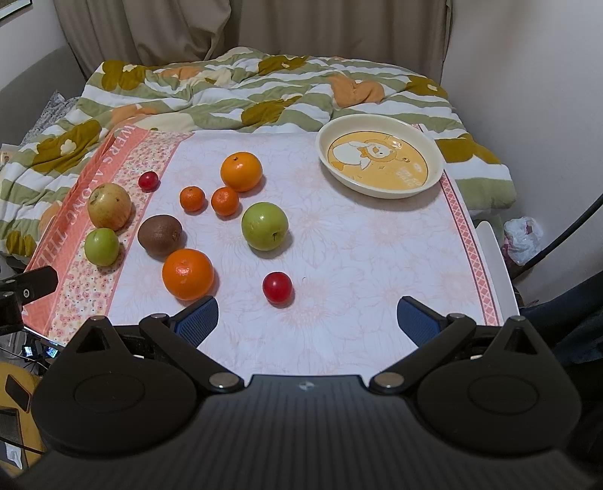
**is point x=175, y=79 nearer to camera compared to the white plastic bag at x=524, y=239
A) Yes
B) No**
B

**What is the distance between the camera and point x=452, y=147?
A) 117.3 centimeters
B) 62.2 centimeters**
B

**The floral tablecloth at x=339, y=264 is how far from the white plastic bag at x=524, y=239?
A) 147.8 centimeters
B) 71.1 centimeters**
B

